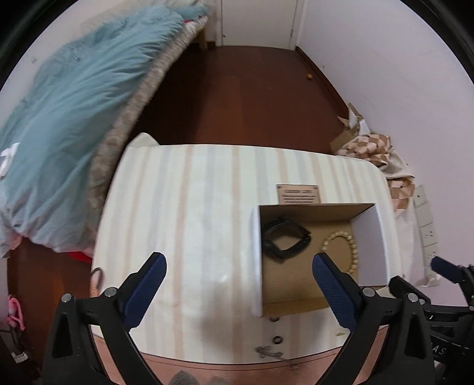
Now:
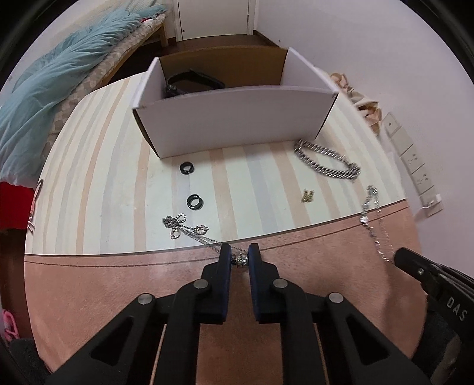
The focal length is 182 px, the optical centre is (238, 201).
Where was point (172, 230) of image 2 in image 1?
[261, 353]
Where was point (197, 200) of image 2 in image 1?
[278, 339]
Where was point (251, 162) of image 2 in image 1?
[315, 313]
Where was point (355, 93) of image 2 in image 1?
[395, 155]
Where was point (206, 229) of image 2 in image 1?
[281, 353]
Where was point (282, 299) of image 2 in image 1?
on the gripper
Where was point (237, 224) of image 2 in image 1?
[299, 350]
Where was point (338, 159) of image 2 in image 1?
hidden
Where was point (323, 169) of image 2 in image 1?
hidden
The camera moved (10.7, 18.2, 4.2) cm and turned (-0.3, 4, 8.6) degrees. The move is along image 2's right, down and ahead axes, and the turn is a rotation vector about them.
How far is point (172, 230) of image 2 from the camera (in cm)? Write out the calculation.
Same point in image 1: (261, 353)
Lens distortion: too large to triangulate
Depth: about 14.7 cm
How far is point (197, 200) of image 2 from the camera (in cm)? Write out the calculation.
Same point in image 1: (278, 339)
Lens distortion: too large to triangulate
Depth: about 15.9 cm
